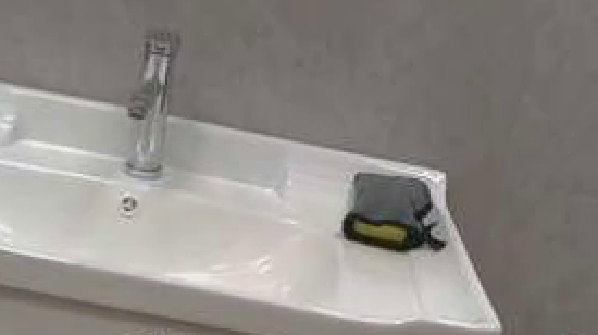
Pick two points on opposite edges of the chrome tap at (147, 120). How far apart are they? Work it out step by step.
True size ≈ 19.3 cm
Opposite edges: (140, 177), (160, 30)
Size in the image = √((160 − 140)² + (177 − 30)²) = 148 px
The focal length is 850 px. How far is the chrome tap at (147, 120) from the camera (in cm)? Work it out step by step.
Depth = focal length × true size ÷ size in the image = 850 × 19.3 ÷ 148 = 110.8 cm
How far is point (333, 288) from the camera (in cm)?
88.4
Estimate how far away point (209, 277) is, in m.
1.046
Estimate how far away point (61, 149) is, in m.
1.136
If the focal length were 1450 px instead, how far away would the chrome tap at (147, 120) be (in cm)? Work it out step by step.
Depth = focal length × true size ÷ size in the image = 1450 × 19.3 ÷ 148 = 189.1 cm
